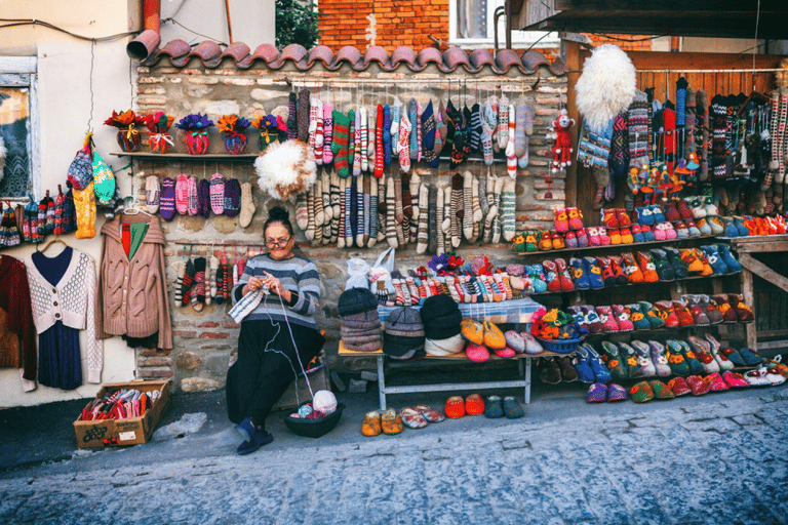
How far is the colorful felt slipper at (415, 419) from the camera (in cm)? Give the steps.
Edges: (401, 419), (426, 419)
True span across the line of sight ≈ 18.8 cm
Span in pixels = 426 − 401 = 25 px
Focal length ≈ 590 px
Depth = focal length × true span ÷ span in pixels = 590 × 18.8 ÷ 25 = 443.7 cm
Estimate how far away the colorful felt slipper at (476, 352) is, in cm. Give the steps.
Edges: (465, 353), (490, 353)
True span across the line of sight ≈ 18.7 cm
Span in pixels = 490 − 465 = 25 px
Depth = focal length × true span ÷ span in pixels = 590 × 18.7 ÷ 25 = 441.3 cm
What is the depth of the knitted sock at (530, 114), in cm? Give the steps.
Edges: (530, 97), (528, 136)
True span across the line of sight ≈ 33.7 cm
Span in pixels = √((530 − 528)² + (136 − 97)²) = 39 px
Depth = focal length × true span ÷ span in pixels = 590 × 33.7 ÷ 39 = 509.8 cm
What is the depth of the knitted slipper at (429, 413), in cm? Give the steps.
Edges: (413, 406), (443, 421)
True span across the line of sight ≈ 25.1 cm
Span in pixels = √((443 − 413)² + (421 − 406)²) = 34 px
Depth = focal length × true span ÷ span in pixels = 590 × 25.1 ÷ 34 = 435.6 cm
